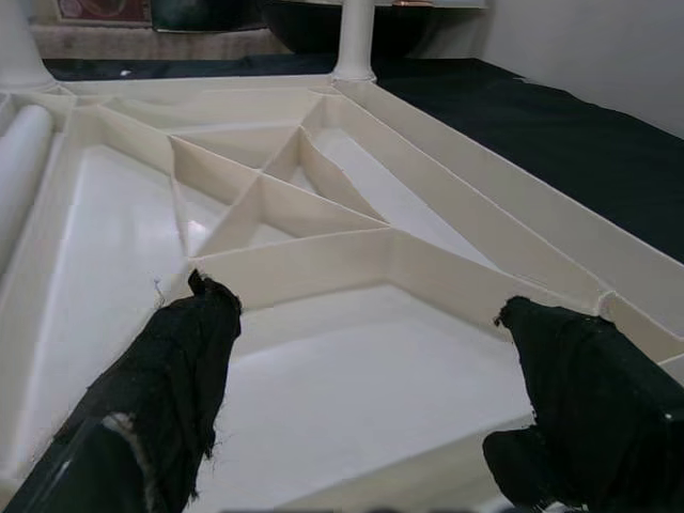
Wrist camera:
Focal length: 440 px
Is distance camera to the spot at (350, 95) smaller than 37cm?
no
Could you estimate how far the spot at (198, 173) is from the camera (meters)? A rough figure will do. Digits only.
0.31
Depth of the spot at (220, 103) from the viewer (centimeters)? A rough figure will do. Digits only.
43
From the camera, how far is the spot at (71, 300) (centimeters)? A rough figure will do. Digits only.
21
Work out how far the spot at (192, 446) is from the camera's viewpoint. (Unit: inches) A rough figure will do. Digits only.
3
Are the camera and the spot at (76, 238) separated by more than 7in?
yes
